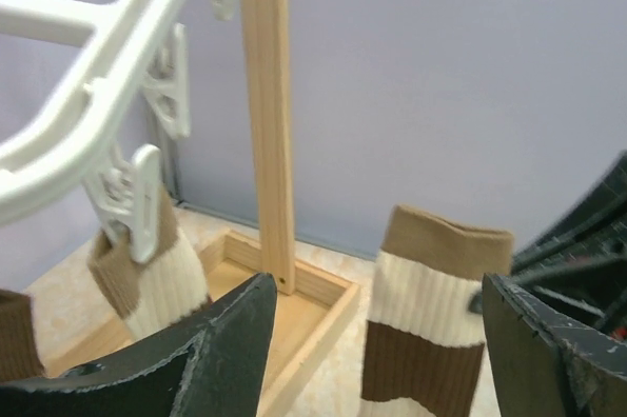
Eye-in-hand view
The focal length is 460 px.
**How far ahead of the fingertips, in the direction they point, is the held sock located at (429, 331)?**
Roughly 0.036 metres

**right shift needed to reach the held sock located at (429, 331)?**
Yes

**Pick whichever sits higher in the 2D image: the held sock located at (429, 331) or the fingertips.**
The fingertips

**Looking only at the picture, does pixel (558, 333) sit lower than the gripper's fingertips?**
Yes

